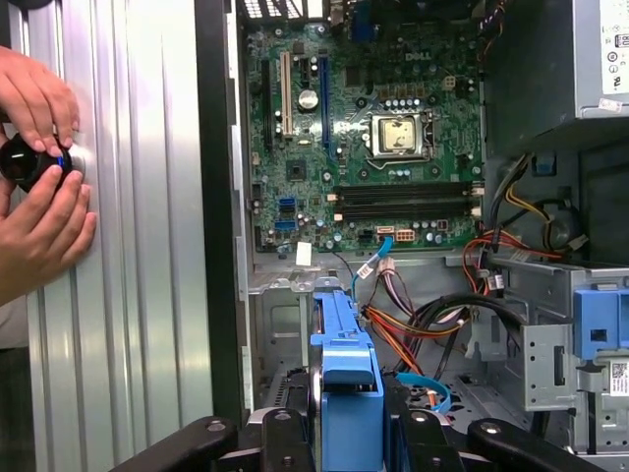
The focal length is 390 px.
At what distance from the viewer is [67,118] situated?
1.362ft

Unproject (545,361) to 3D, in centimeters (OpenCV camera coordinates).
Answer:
(16.3, 8.5, 27.1)

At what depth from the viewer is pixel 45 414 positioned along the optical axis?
44.7 cm

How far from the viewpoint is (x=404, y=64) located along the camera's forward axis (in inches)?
16.15

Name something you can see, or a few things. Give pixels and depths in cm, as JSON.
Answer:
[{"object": "small black knob", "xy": [25, 162], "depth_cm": 39.5}]

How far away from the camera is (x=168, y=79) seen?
0.434m

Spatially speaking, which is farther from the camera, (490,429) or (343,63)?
(343,63)

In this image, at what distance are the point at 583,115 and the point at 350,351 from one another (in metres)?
0.249

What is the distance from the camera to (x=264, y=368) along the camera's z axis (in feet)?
1.434

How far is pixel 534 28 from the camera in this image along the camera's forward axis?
0.315m

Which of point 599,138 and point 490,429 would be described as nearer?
point 490,429

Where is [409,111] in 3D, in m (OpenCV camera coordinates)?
(0.101, -0.137, 0.411)

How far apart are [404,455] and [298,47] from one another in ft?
1.342

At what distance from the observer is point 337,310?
202mm

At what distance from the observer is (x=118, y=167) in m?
0.439

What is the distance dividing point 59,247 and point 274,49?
313 mm

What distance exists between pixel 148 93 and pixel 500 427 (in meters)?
0.461

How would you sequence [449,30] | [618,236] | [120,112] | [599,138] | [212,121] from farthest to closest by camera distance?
1. [120,112]
2. [449,30]
3. [618,236]
4. [599,138]
5. [212,121]
